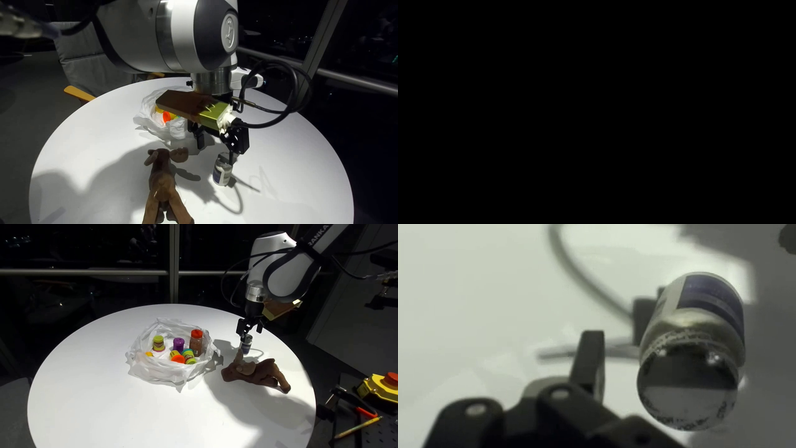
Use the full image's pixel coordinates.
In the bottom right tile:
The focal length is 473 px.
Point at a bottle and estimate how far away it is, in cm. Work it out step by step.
Position in the image: (705, 322)
Endpoints: (639, 350), (744, 353)
Size in pixels = sqrt((744 - 639)**2 + (353 - 350)**2) = 105 px
Real size ~ 4.5 cm
Depth = focal length * real size / size in pixels = 473 * 4.5 / 105 = 20.3 cm
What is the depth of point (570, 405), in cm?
11.0
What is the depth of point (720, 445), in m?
0.288
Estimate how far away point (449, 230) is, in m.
0.280
